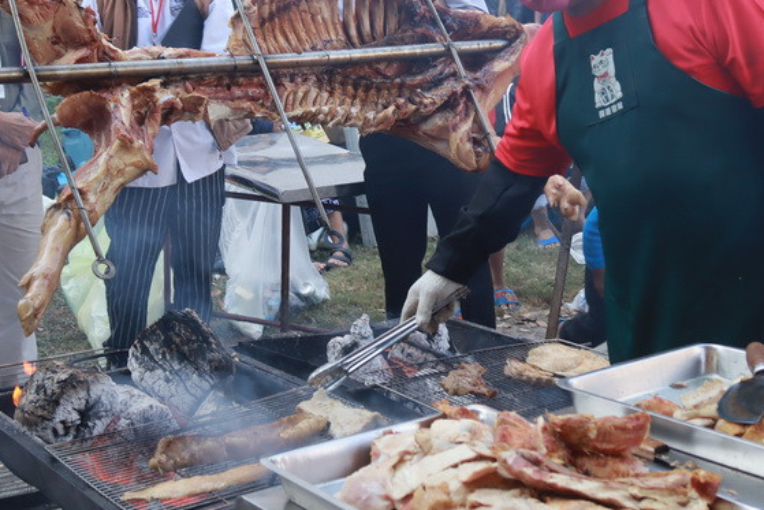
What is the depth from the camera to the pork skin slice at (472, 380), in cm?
323.8
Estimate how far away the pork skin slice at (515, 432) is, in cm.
221.9
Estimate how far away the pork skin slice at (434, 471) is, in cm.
199.1
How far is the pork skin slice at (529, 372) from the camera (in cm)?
329.3
